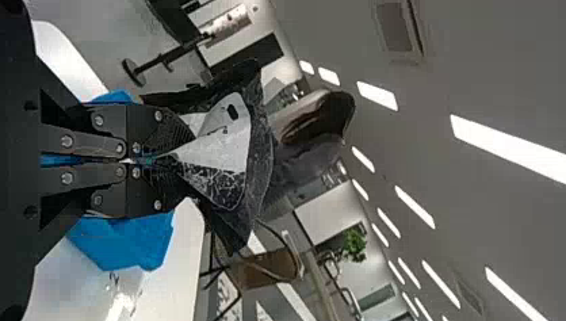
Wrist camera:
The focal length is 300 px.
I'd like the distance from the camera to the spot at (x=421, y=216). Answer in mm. 5287 millimeters
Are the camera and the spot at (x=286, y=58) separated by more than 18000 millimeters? No
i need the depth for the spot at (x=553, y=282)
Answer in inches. 111.6 inches
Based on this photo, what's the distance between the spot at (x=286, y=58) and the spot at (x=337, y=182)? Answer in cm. 455.7 centimeters
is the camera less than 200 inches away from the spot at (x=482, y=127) Yes
